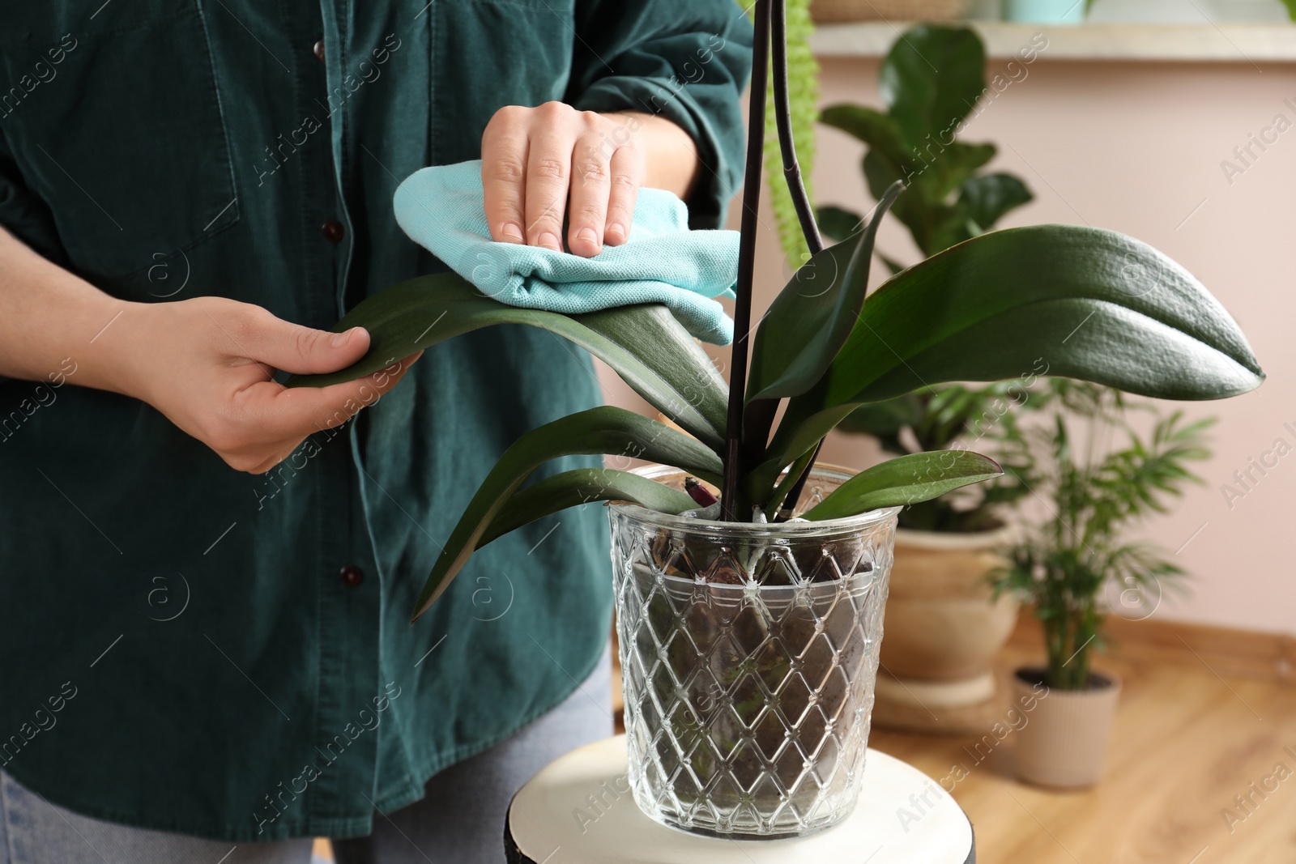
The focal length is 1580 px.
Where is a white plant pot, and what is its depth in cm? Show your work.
Location: (1066, 731)
Endpoints: (1043, 785), (1094, 673)
Span in pixels = sqrt((1094 - 1043)**2 + (785 - 673)**2) = 123 px
True span ~ 13.5 cm
Distance = focal length * true span / span in pixels = 1580 * 13.5 / 123 = 173.4 cm
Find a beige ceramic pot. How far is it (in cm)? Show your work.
Location: (944, 632)
Endpoints: (931, 731), (954, 534)
Span in pixels = sqrt((954 - 931)**2 + (731 - 534)**2) = 198 px
True span ~ 22.8 cm
Distance = focal length * true span / span in pixels = 1580 * 22.8 / 198 = 181.9 cm
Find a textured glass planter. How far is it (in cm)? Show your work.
Location: (748, 662)
Endpoints: (740, 833), (818, 466)
Span in pixels = sqrt((818 - 740)**2 + (833 - 466)**2) = 375 px
True span ~ 17.2 cm
Distance = focal length * true span / span in pixels = 1580 * 17.2 / 375 = 72.5 cm
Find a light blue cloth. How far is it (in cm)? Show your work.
Location: (568, 274)
Endpoints: (397, 218), (731, 287)
Span in pixels = sqrt((731 - 397)**2 + (287 - 218)**2) = 341 px
True span ~ 16.6 cm
Distance = focal length * true span / span in pixels = 1580 * 16.6 / 341 = 76.9 cm
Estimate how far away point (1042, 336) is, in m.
0.672
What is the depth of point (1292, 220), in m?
1.855
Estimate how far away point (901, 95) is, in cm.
181.0
